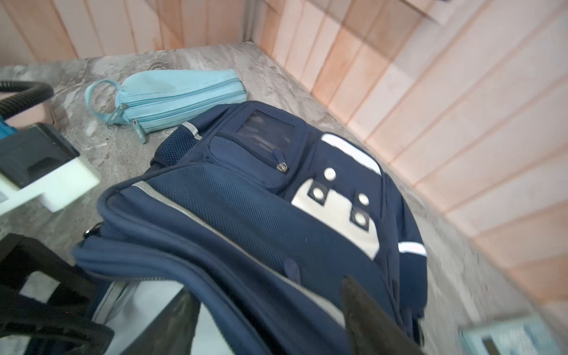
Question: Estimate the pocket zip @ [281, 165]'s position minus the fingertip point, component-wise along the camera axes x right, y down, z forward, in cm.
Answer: (1.5, -6.0, 17.1)

